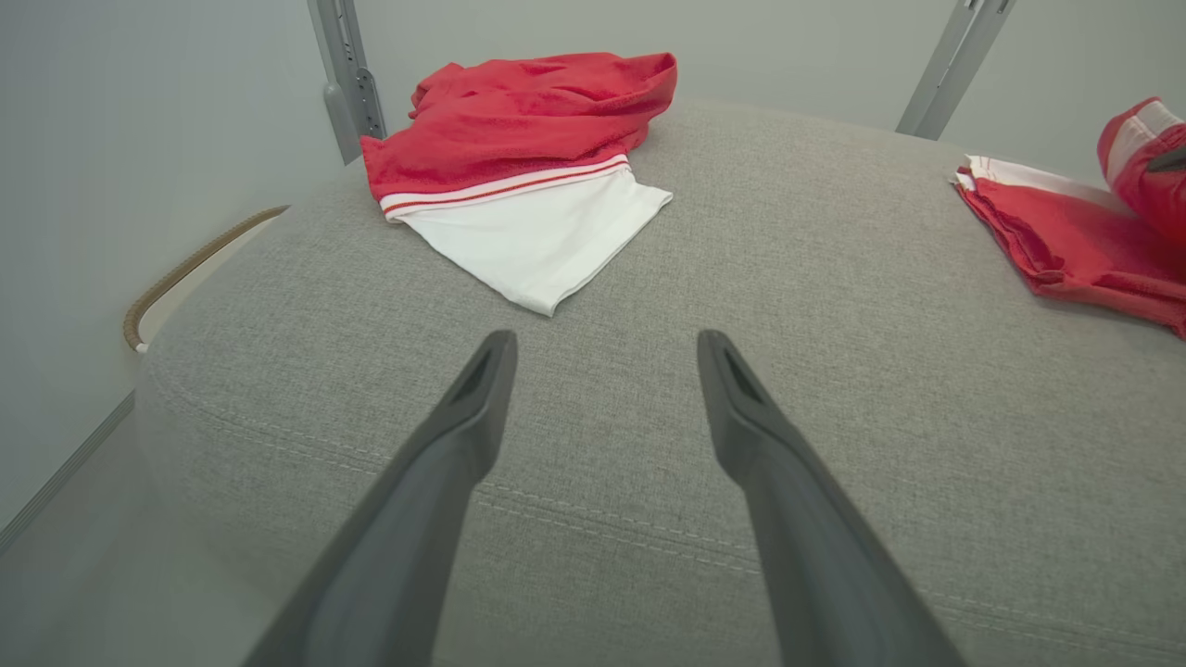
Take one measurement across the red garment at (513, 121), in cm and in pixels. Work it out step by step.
Real span ≈ 22.4 cm
Edges: (362, 151), (674, 91)
Apparent span = √((674 − 362)² + (151 − 91)²) = 318 px
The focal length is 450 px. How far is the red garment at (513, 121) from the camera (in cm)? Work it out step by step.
Depth = focal length × real span / apparent span = 450 × 22.4 / 318 = 31.7 cm
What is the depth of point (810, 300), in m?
0.25
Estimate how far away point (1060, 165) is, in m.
0.72
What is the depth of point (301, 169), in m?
0.71
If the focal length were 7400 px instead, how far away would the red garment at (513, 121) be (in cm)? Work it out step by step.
Depth = focal length × real span / apparent span = 7400 × 22.4 / 318 = 521.3 cm
